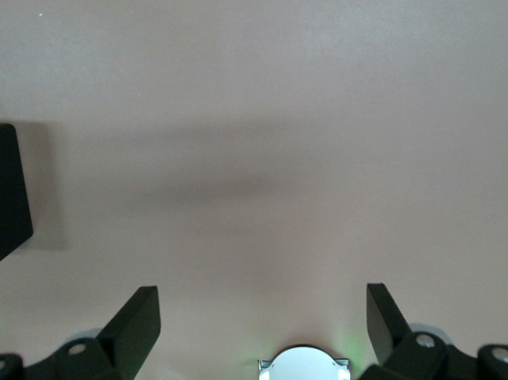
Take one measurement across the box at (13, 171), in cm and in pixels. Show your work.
Physical size ≈ 21.9 cm
Edge pixels: (13, 126), (13, 251)
Size in the image = 251 − 126 = 125 px
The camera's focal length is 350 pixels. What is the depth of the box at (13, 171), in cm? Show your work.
Depth = focal length × physical size / size in the image = 350 × 21.9 / 125 = 61.3 cm
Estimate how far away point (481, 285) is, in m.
0.663
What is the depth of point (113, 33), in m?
0.572
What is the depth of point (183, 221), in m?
0.654
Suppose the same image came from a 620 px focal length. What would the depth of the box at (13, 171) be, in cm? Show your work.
Depth = focal length × physical size / size in the image = 620 × 21.9 / 125 = 108.6 cm
